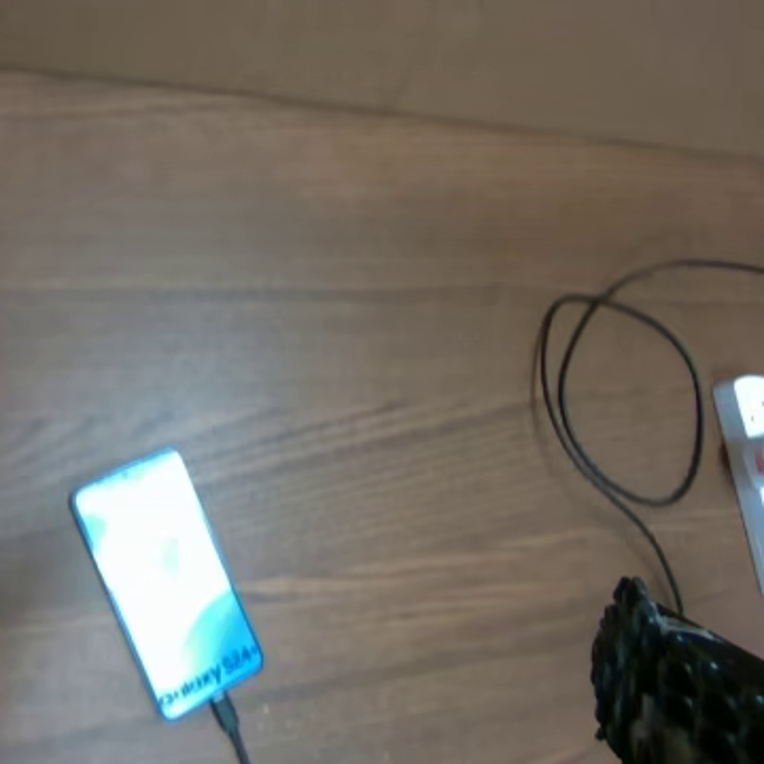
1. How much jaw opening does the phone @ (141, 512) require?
7.4cm
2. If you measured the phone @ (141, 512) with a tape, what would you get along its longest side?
15.8cm
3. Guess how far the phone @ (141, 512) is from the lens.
45.1cm
